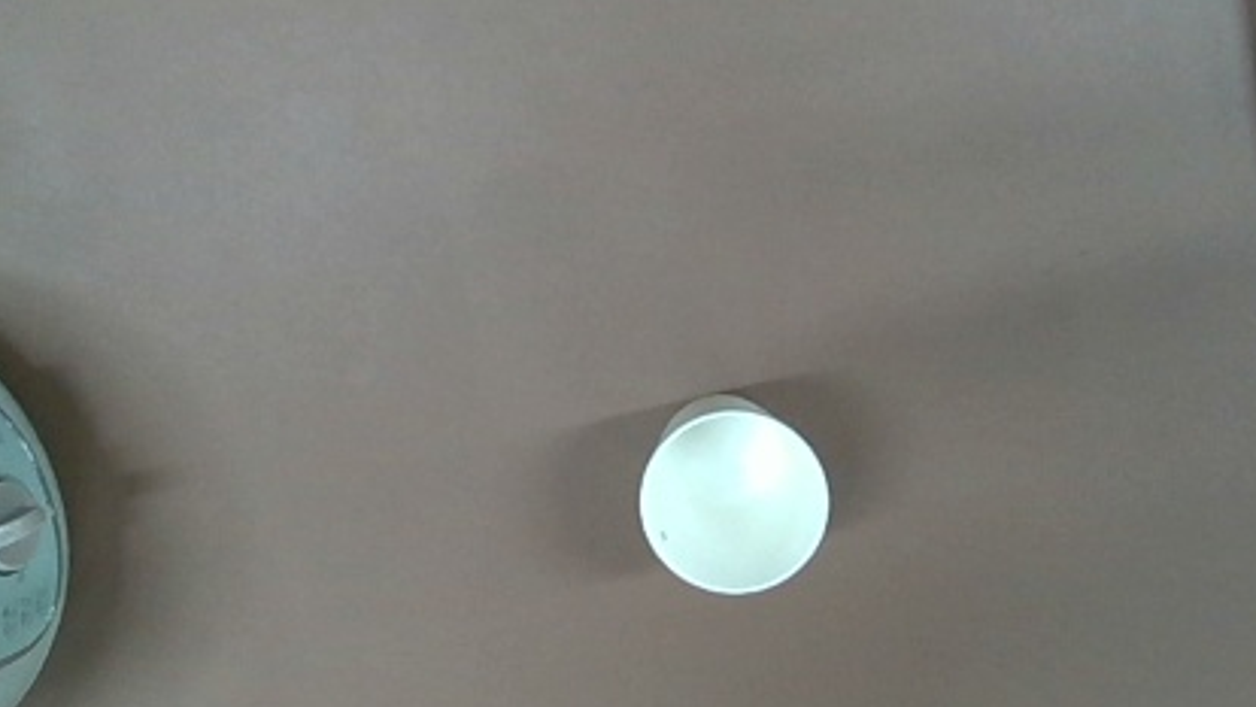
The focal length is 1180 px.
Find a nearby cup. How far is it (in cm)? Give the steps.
Location: (735, 496)
Edges: (653, 453), (815, 550)
Size in the image = sqrt((815 - 653)^2 + (550 - 453)^2) = 189 px
Actual size ≈ 7.7 cm
Depth = focal length * actual size / size in the image = 1180 * 7.7 / 189 = 48.1 cm
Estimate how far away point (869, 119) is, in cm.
53.4
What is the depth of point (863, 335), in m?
0.55
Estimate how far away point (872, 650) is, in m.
0.58
